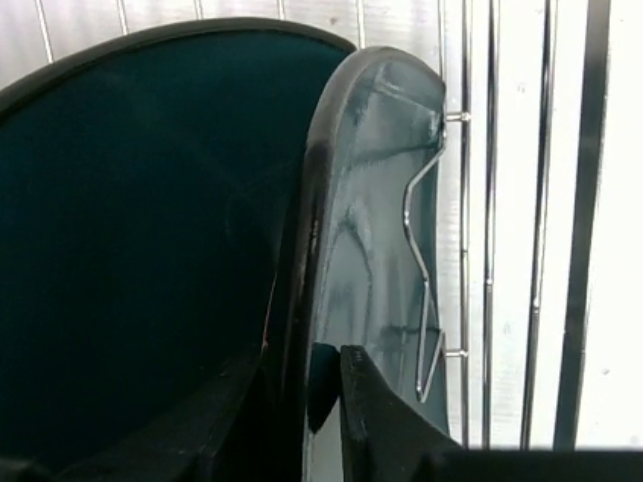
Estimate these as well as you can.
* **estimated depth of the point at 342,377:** 11.7 centimeters
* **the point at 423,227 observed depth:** 24.9 centimeters
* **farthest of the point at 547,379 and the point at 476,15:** the point at 547,379
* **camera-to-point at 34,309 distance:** 10.1 centimeters
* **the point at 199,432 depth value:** 8.7 centimeters
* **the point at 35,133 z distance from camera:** 10.1 centimeters
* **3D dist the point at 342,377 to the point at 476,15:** 18.0 centimeters
